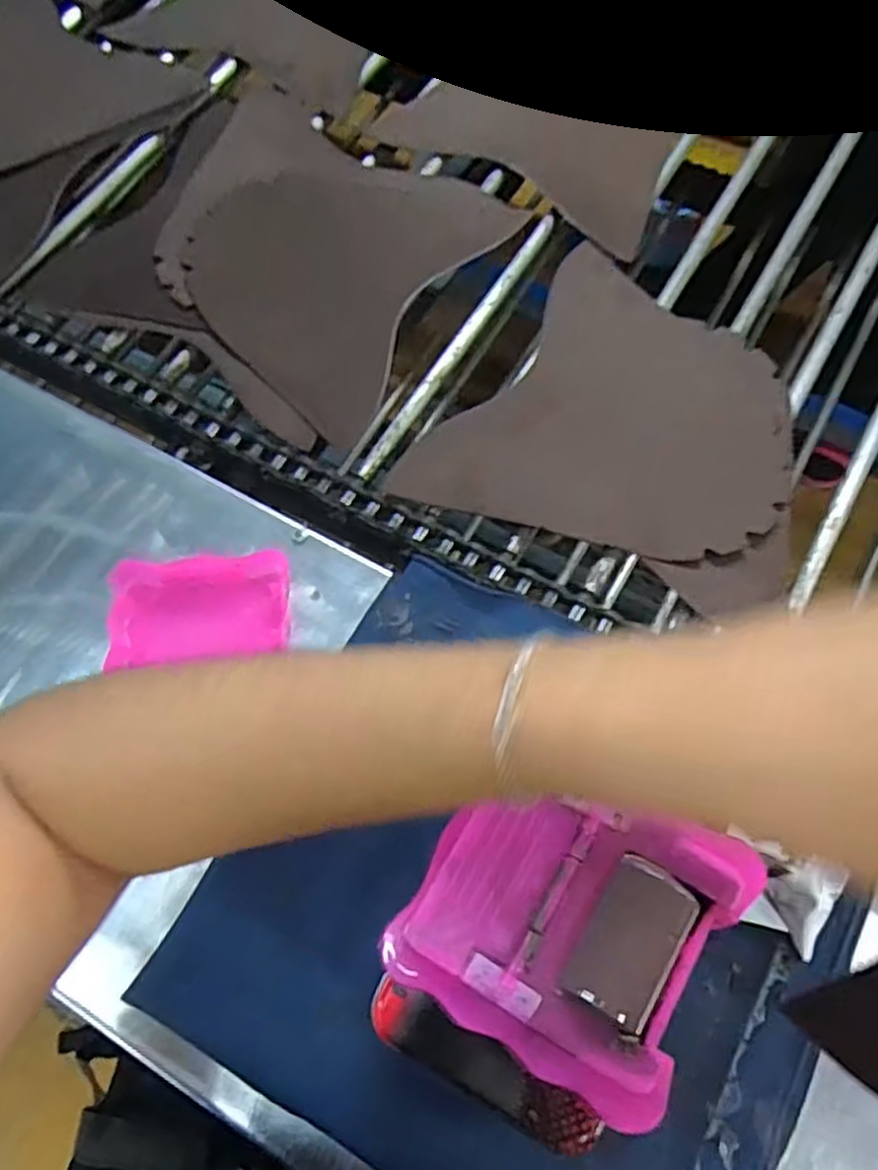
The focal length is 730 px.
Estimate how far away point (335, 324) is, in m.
0.562
